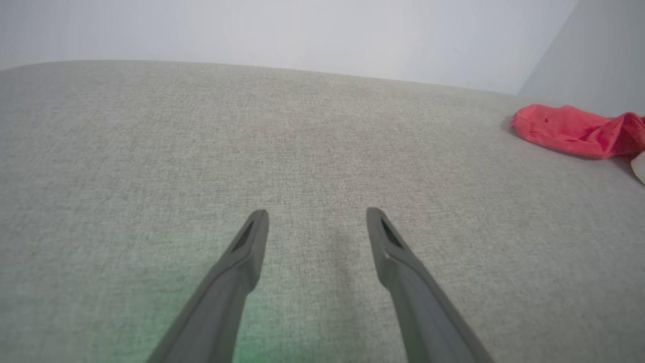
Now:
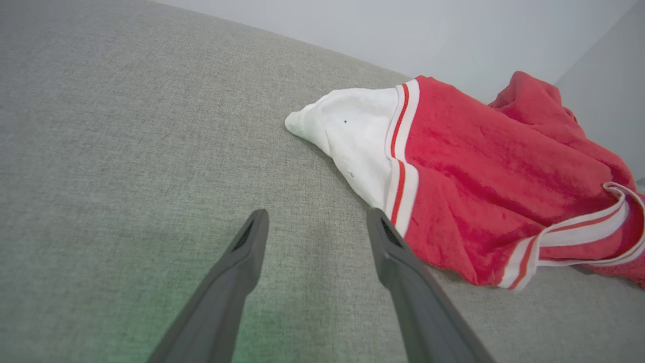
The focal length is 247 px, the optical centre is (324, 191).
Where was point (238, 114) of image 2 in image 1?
[190, 158]
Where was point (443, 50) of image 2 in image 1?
[419, 46]
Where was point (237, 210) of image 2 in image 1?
[186, 276]
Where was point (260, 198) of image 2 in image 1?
[215, 254]
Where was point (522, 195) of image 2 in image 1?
moved
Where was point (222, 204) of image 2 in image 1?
[168, 272]
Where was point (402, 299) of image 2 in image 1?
on the gripper
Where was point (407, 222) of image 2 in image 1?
hidden
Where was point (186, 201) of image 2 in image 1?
[124, 276]
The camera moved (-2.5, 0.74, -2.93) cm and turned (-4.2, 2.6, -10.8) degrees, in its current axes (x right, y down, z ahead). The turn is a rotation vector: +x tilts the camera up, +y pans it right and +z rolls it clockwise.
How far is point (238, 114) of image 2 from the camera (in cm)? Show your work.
Same point in image 1: (190, 158)
Lens distortion: small
With the camera's turn undone = (190, 158) rotated by (4.2, -2.6, 10.8) degrees = (184, 112)
Disparity in x = 184 - 238 = -54 px
Pixels from centre = 184 - 324 = -140 px
Depth = (focal length · move right - pixels from centre · move ahead) / disparity = (247 · (-2.5) - (-140) · (-2.93)) / (-54) = (-617.5 - 410.2) / (-54) = -1027.7 / (-54) = 19.0 cm
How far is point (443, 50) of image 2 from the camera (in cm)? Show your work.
Same point in image 1: (419, 46)
Lens distortion: small
With the camera's turn undone = (419, 46) rotated by (4.2, -2.6, 10.8) degrees = (438, 44)
Disparity in y = 44 - 50 = -6 px, too small to triangulate
Depth by eye ≈ 54.1 cm
